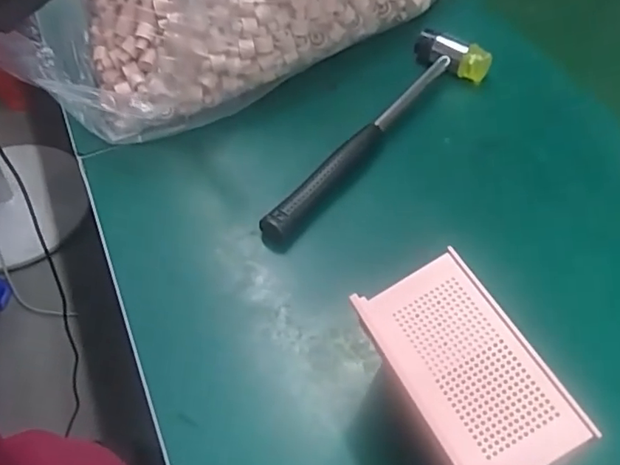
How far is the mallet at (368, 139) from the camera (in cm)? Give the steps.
Endpoints: (266, 245), (470, 43)
Real size ≈ 23.7 cm
Size in pixels = √((470 − 266)² + (245 − 43)²) = 287 px
Focal length ≈ 570 px
Distance = focal length × real size / size in pixels = 570 × 23.7 / 287 = 47.1 cm
